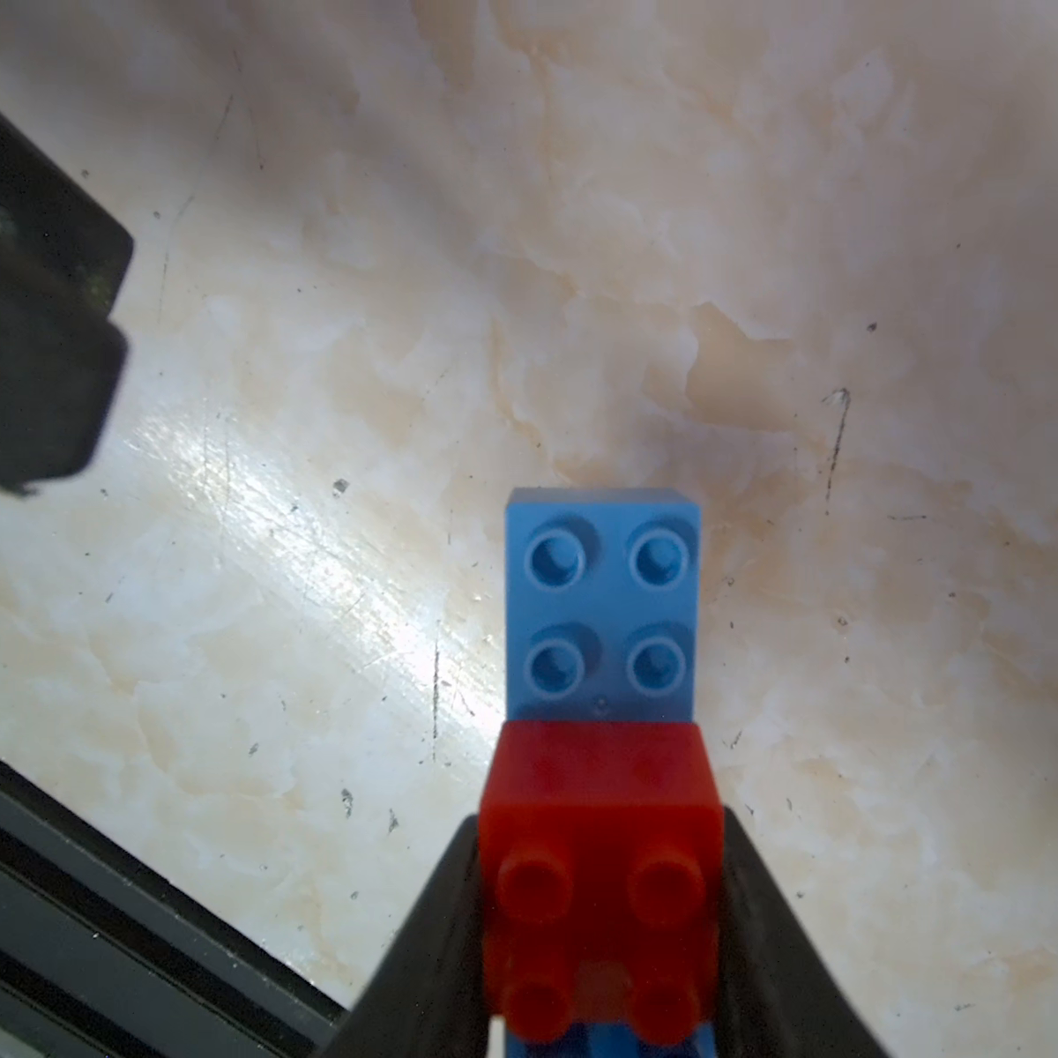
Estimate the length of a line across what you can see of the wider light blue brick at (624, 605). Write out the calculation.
Physical size ≈ 3.1 cm
Edge pixels: (505, 604), (698, 606)
Size in the image = √((698 - 505)² + (606 - 604)²) = 193 px
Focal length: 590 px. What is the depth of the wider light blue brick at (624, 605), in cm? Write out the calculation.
Depth = focal length × physical size / size in the image = 590 × 3.1 / 193 = 9.5 cm
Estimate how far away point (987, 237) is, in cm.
17.3
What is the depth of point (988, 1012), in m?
0.214
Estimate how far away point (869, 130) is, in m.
0.165
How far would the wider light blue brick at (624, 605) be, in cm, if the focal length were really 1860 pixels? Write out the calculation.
Depth = focal length × physical size / size in the image = 1860 × 3.1 / 193 = 29.9 cm
